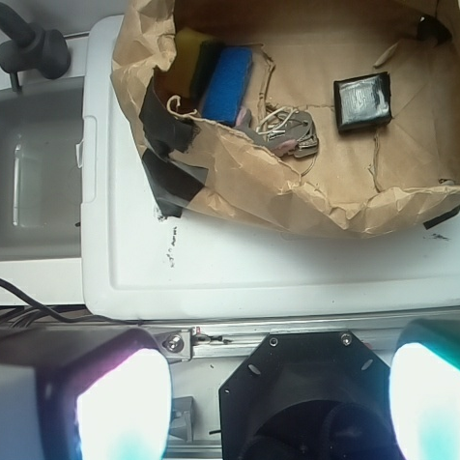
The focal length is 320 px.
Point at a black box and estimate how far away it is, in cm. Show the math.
Pixel: (362, 102)
Edge pixels: (335, 107), (390, 96)
Apparent size = √((390 − 335)² + (107 − 96)²) = 56 px
Physical size ≈ 4.7 cm
Depth = focal length × physical size ÷ apparent size = 320 × 4.7 ÷ 56 = 26.9 cm
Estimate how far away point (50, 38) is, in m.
0.276
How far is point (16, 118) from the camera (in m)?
0.300
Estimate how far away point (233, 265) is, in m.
0.281
